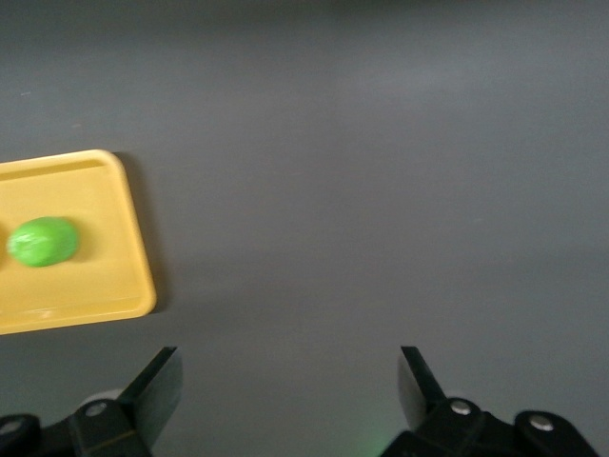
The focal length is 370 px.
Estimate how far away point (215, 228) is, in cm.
56.9
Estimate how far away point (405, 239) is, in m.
0.571
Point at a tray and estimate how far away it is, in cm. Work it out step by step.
Position in the image: (106, 190)
Edges: (58, 155), (80, 324)
Size in pixels = √((80 − 58)² + (324 − 155)²) = 170 px
Actual size ≈ 26.4 cm
Distance from the camera = focal length × actual size / size in pixels = 370 × 26.4 / 170 = 57.5 cm
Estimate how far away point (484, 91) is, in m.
0.520
